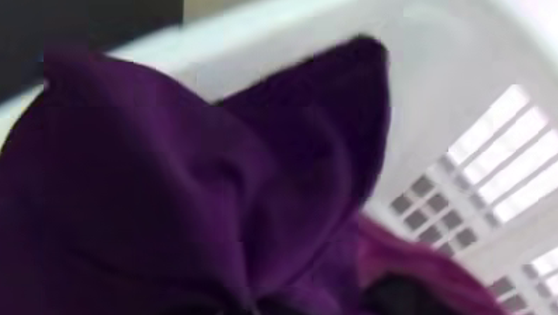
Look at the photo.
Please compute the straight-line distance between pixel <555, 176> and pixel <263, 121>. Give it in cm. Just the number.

28.0

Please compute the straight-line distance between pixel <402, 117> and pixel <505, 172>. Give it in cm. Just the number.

9.6

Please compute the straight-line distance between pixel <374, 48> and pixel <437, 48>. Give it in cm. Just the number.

23.3

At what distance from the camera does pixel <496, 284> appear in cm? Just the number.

39.6

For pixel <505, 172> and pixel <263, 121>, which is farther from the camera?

pixel <505, 172>

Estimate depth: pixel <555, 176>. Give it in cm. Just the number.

31.5

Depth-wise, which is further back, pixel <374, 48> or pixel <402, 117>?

pixel <402, 117>

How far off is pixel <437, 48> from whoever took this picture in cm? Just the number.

34.1

